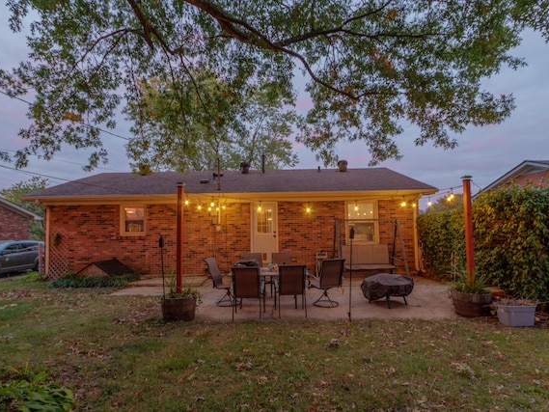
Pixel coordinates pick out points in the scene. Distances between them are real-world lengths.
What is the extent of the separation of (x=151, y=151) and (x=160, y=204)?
3.74 metres

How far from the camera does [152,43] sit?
534cm

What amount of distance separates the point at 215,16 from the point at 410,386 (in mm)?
5602

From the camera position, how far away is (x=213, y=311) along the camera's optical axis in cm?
588

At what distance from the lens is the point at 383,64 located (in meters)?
5.30

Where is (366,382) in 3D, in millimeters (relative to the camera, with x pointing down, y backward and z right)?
(1951, -3086, 1010)

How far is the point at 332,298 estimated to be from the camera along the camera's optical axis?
681 cm

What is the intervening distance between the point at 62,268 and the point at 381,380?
11107 mm

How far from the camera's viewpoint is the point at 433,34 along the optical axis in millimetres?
4856

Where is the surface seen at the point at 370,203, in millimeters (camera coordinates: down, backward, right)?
(-104, -10208, 3483)

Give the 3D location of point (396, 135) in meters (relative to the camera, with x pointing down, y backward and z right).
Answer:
(-1.62, -6.43, 2.79)

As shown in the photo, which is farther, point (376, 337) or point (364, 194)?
point (364, 194)

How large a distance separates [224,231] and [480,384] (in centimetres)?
824

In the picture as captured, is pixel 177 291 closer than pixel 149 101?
Yes

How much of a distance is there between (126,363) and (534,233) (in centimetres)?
669

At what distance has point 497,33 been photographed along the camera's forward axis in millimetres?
4298

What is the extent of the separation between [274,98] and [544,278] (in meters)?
6.12

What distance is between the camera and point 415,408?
104 inches

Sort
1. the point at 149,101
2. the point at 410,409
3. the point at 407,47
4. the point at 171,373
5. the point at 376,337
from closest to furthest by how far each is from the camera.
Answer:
the point at 410,409 < the point at 171,373 < the point at 376,337 < the point at 407,47 < the point at 149,101

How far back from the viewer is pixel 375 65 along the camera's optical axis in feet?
17.8

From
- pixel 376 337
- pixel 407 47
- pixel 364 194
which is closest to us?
pixel 376 337

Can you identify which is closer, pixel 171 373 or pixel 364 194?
pixel 171 373

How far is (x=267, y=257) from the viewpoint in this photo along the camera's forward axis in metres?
10.1
